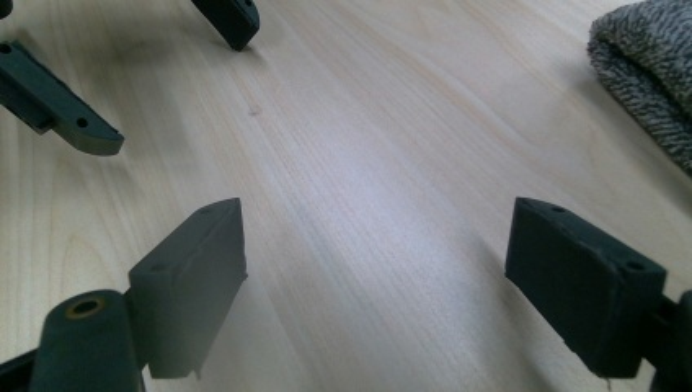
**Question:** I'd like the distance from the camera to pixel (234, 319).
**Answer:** The camera is 4.3in from pixel (234, 319).

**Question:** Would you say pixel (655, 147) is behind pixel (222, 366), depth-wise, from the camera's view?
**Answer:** yes

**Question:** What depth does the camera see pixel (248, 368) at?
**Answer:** Depth: 4.0in.

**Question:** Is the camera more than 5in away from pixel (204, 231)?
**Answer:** no

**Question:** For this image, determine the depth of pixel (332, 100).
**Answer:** Approximately 6.0in.

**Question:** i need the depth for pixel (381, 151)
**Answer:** 5.4in or so.

